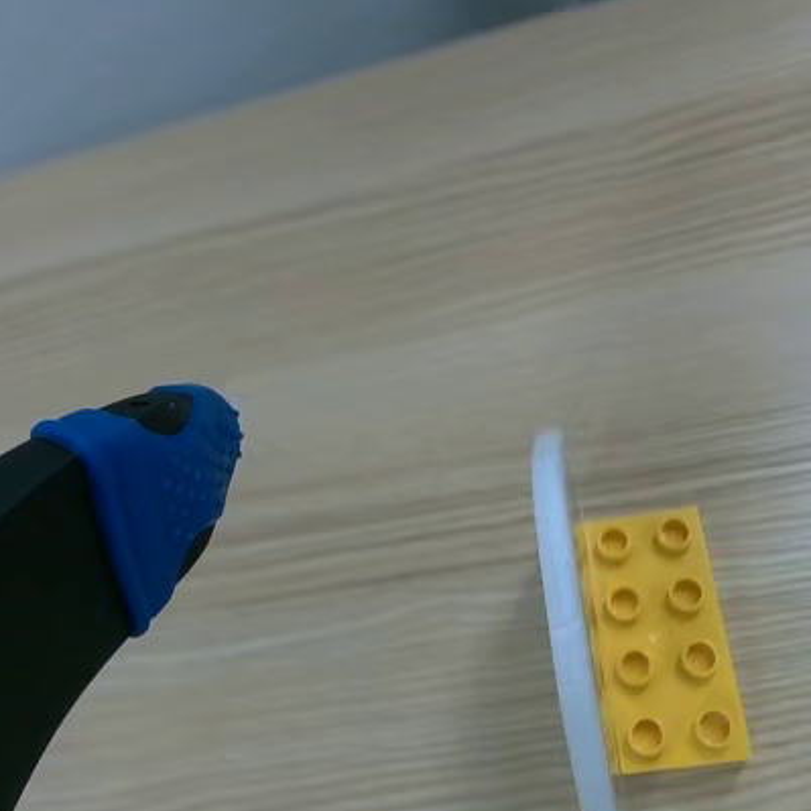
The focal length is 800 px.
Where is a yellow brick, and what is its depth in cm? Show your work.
Position in the image: (661, 639)
Edge pixels: (640, 512), (682, 769)
Span in pixels = sqrt((682 - 640)^2 + (769 - 512)^2) = 260 px
True span: about 6.4 cm
Depth = focal length * true span / span in pixels = 800 * 6.4 / 260 = 19.7 cm
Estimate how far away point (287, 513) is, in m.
0.283
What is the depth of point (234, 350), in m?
0.325
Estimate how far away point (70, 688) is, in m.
0.081
